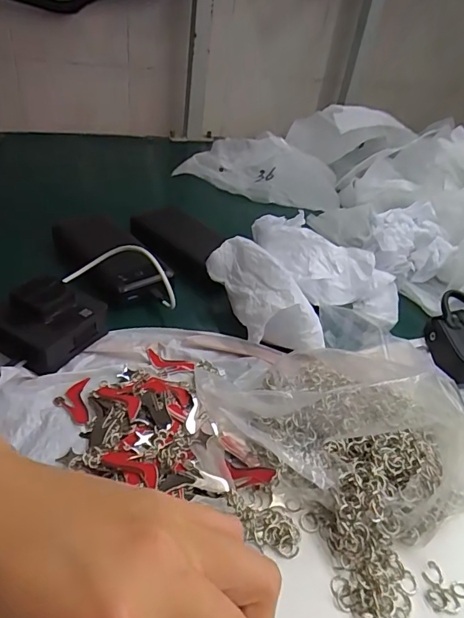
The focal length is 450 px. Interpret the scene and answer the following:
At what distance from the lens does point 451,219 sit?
60.3 cm

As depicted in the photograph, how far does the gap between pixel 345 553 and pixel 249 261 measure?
0.861 ft

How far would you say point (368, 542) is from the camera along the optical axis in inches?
11.25

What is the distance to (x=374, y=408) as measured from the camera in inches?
13.79

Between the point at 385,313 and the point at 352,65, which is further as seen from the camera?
the point at 352,65

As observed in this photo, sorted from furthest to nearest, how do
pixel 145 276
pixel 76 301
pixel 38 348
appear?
pixel 145 276 → pixel 76 301 → pixel 38 348

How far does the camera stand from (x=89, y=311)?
15.81 inches

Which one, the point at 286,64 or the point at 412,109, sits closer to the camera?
the point at 286,64

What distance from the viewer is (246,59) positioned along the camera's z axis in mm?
899

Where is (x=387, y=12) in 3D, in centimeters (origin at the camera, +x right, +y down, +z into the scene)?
(30.1, -57.4, 87.9)

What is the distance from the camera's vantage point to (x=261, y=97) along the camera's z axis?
0.992m

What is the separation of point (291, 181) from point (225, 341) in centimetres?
38.3

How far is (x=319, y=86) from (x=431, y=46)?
0.263 meters

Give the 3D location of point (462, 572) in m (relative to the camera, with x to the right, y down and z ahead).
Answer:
(0.146, 0.167, 0.288)

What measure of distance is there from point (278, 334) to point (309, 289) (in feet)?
0.249

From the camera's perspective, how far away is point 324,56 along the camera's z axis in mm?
1006

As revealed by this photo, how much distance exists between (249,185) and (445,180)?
0.969ft

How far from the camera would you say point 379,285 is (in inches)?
18.48

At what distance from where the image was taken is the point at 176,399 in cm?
36.7

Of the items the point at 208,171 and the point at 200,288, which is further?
the point at 208,171

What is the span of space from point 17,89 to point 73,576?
3.260 feet

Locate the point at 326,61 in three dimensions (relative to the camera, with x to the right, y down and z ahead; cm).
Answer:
(21.1, -55.2, 101.0)

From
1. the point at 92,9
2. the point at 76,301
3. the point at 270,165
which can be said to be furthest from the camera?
the point at 92,9
